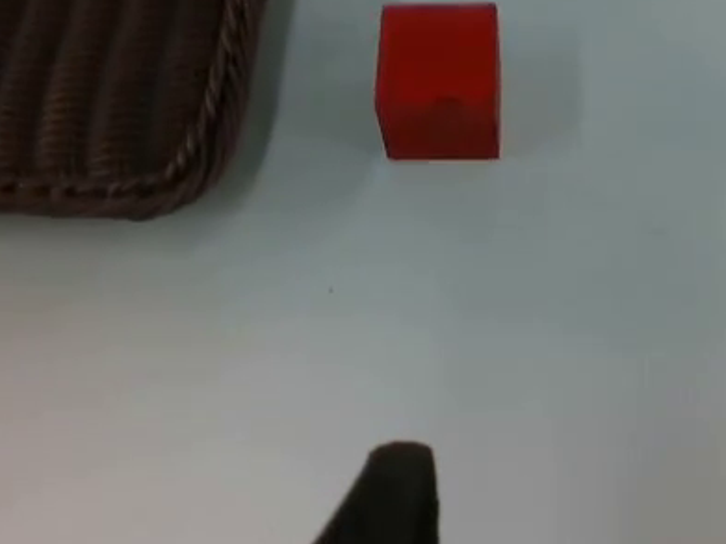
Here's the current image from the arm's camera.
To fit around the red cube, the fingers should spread 2 inches.
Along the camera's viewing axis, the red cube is 18 inches out.
